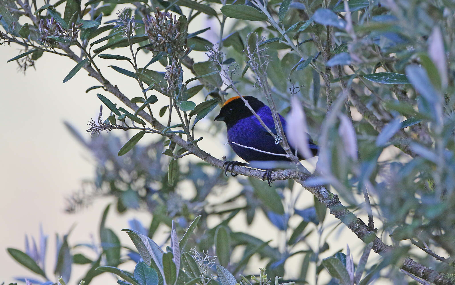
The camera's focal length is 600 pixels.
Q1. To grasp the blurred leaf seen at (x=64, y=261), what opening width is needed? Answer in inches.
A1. ~0.7 in

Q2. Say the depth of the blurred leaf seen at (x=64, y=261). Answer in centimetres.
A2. ~71.6 cm

